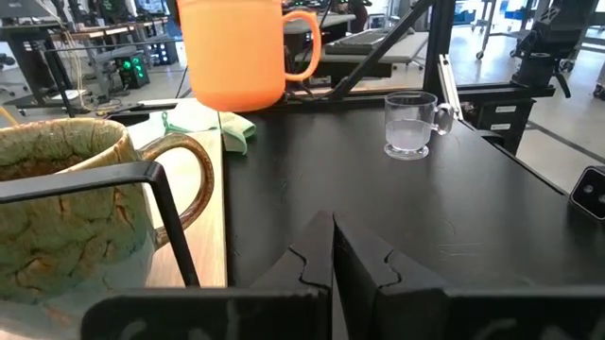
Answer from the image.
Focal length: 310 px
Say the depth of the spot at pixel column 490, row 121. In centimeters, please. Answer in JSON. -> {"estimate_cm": 70.3}
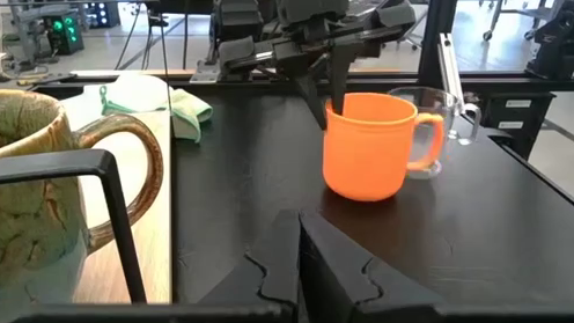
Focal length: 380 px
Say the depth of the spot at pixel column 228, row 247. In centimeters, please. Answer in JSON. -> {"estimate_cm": 32.0}
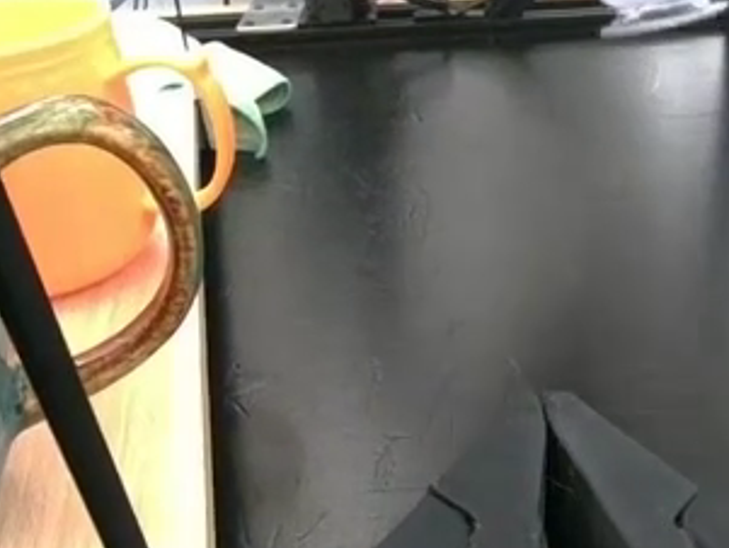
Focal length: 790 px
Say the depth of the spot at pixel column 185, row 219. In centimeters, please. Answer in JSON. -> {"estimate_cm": 18.8}
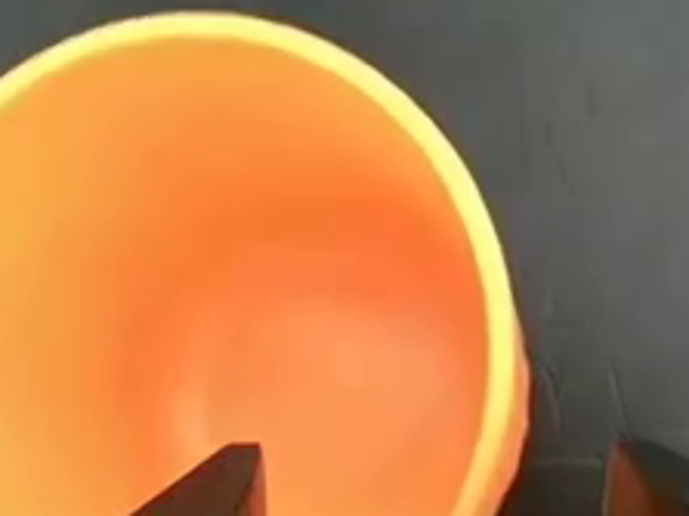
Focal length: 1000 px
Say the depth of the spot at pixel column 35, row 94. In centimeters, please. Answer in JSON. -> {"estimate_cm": 13.9}
